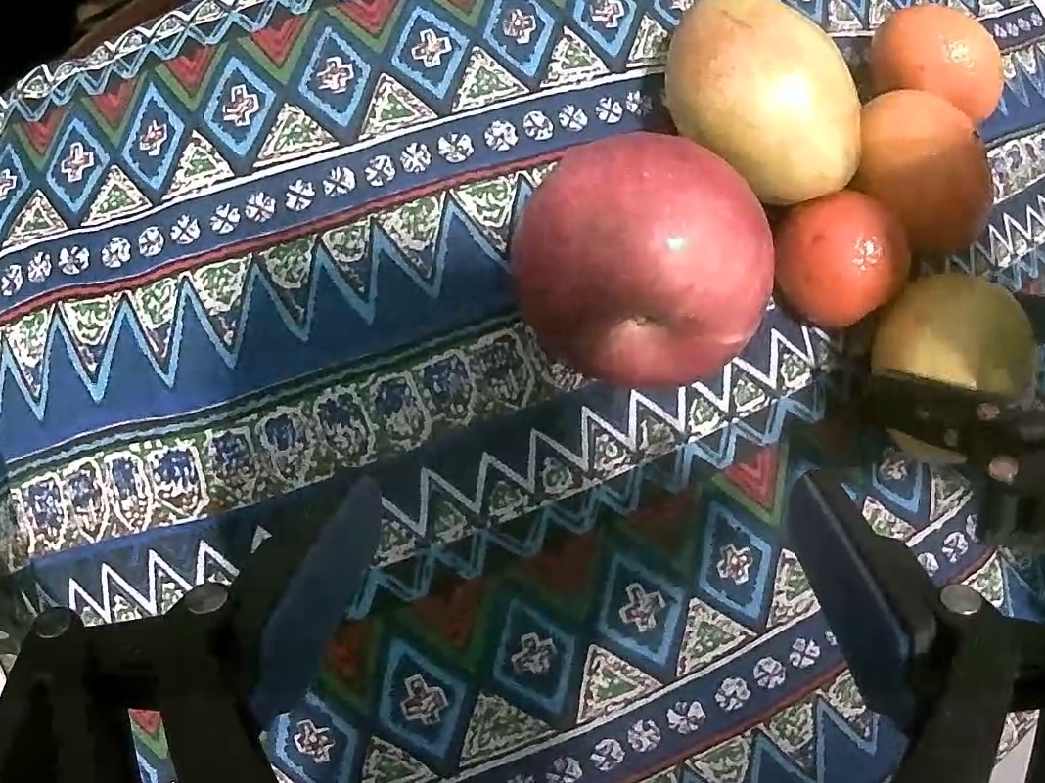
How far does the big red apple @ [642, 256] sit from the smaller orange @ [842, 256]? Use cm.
8.4 centimeters.
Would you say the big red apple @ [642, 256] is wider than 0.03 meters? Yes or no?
Yes.
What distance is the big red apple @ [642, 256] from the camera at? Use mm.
135 millimeters.
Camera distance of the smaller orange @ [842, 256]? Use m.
0.181 meters.
